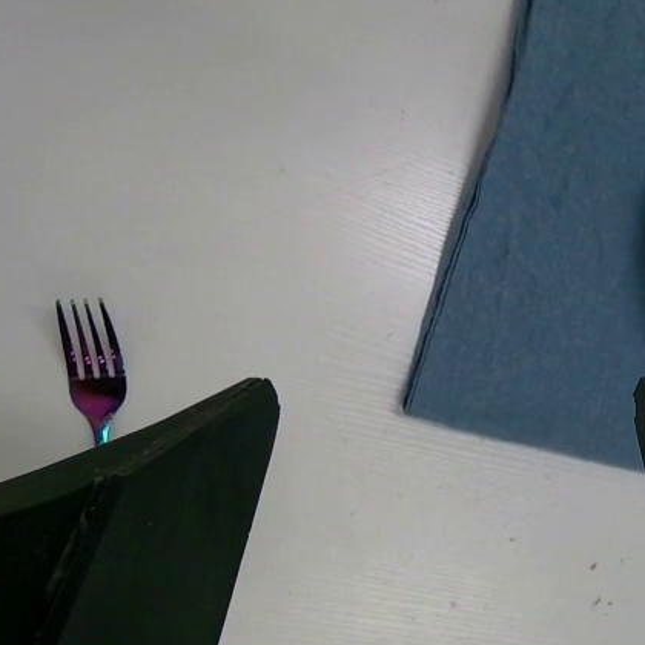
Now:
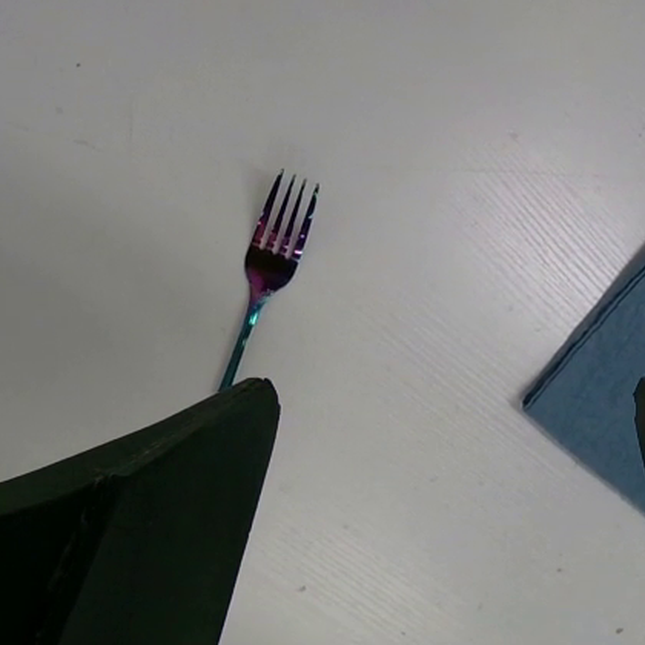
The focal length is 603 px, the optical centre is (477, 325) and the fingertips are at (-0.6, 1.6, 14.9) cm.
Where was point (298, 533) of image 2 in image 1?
[248, 621]
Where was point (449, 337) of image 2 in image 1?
[305, 379]
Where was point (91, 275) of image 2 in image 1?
out of view
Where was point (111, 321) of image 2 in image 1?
out of view
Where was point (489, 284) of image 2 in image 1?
[321, 315]
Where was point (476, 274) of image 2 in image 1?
[304, 311]
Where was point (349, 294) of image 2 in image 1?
[189, 382]
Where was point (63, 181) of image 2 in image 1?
out of view
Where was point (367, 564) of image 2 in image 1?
[326, 616]
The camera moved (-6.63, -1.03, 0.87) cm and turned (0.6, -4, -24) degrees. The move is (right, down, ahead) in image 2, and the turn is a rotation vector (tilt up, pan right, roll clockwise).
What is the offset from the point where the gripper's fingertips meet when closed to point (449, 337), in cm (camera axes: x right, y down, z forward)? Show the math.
Match in image 1: (305, 379)
Lens distortion: small
Corrected for the turn = (305, 379) rotated by (-0.6, 4, 24) degrees = (340, 319)
Shift in x = 340 - 449 = -109 px
Pixels from centre = 340 - 477 = -137 px
Depth = (focal length × move right - pixels from centre × move ahead) / shift = (603 × (-6.63) - (-137) × 0.87) / (-109) = (-3997.89 - (-119.19)) / (-109) = -3878.7 / (-109) = 35.6 cm
Right of the camera = (x - centre x) × depth / focal length = (449 - 477) × 35.6 / 603 = -1.7 cm
Down from the camera = (y - centre y) × depth / focal length = (337 - 325) × 35.6 / 603 = 0.7 cm
From the fingertips = (right, down, depth) - fingertips = (-1.7, 0.7, 35.6) - (-0.6, 1.6, 14.9) = (-1.1, -0.9, 20.7) cm
Is that point where the fingertips would close? no
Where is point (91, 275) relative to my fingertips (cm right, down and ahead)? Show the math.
Match in image 1: out of view, so can't triangulate
Depth by eye ≈ 30.2 cm
Right of the camera ≈ -19.6 cm
Down from the camera ≈ -2.5 cm
From the fingertips = (right, down, depth) - fingertips = (-19.6, -2.5, 30.2) - (-0.6, 1.6, 14.9) = (-19.0, -4.1, 15.3) cm
Is that point where the fingertips would close? no
